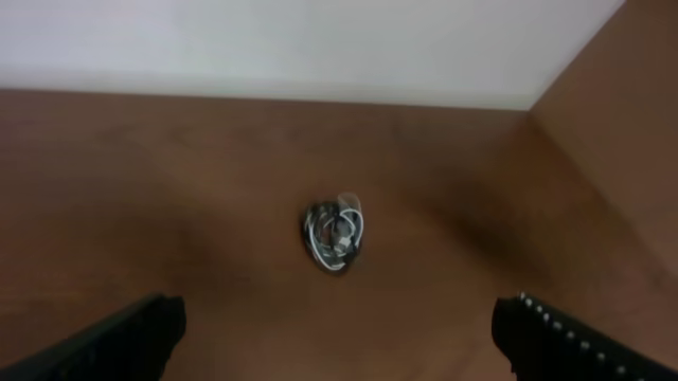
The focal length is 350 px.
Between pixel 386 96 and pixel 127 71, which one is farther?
pixel 386 96

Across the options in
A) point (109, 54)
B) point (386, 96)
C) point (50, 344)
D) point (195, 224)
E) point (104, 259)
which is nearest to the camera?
point (50, 344)

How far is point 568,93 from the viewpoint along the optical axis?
936 mm

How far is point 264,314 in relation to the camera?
0.430 m

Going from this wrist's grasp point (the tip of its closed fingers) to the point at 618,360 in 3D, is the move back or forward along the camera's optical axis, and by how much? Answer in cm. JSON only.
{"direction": "back", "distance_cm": 3.5}

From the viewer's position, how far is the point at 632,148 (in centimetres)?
81.2

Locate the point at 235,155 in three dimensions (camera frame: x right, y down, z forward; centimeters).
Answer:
(-17.5, -5.9, 57.0)

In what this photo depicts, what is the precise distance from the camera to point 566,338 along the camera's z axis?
7.1 cm

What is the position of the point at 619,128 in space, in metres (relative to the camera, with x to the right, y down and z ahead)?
(0.681, -0.153, 0.835)

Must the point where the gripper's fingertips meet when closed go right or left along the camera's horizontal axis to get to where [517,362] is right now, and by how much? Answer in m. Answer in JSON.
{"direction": "right", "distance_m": 0.048}

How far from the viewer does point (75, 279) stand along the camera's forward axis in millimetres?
384

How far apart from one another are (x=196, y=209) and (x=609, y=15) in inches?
40.50

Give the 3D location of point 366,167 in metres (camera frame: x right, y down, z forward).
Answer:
(0.047, -0.044, 0.655)

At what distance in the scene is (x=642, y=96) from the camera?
2.577ft

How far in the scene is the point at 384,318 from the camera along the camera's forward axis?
1.579ft

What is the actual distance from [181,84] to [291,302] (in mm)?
422

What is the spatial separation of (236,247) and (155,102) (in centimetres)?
30.6

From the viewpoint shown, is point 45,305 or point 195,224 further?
point 195,224

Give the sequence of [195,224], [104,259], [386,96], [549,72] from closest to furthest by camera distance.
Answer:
[104,259] < [195,224] < [386,96] < [549,72]

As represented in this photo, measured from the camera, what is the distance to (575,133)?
0.931 meters

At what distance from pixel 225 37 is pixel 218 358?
18.73 inches

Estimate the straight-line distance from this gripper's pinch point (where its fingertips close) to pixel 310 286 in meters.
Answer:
0.393

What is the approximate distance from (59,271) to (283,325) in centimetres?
26.1

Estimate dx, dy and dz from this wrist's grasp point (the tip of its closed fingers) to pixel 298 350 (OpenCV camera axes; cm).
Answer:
(-5.2, 16.1, 32.2)

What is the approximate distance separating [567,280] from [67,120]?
893mm

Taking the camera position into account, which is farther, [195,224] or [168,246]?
[195,224]

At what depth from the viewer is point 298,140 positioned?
640 millimetres
